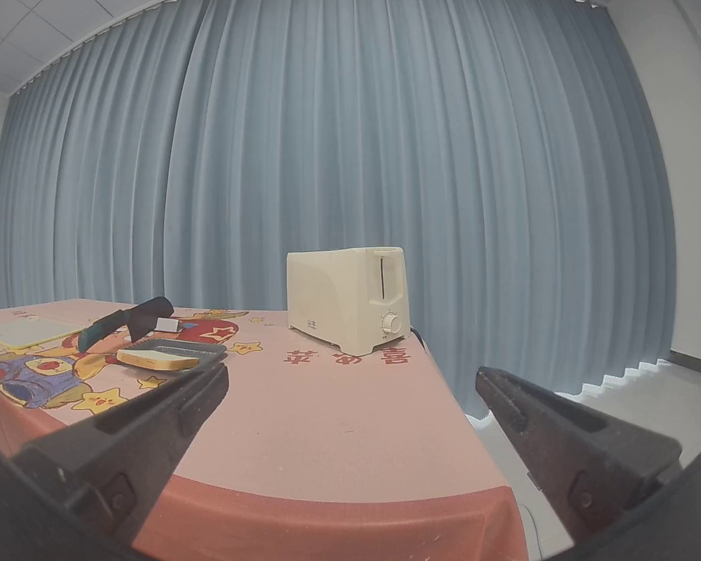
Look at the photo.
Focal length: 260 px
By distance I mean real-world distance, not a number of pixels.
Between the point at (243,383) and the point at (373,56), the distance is 1563 mm.
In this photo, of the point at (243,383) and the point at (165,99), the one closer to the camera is the point at (243,383).
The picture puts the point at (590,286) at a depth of 1187 mm.
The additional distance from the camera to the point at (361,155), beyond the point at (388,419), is 896 mm.
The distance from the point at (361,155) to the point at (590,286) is 1466 mm.
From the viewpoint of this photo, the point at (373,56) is 1107 mm away.
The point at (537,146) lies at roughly 1122 mm from the camera.
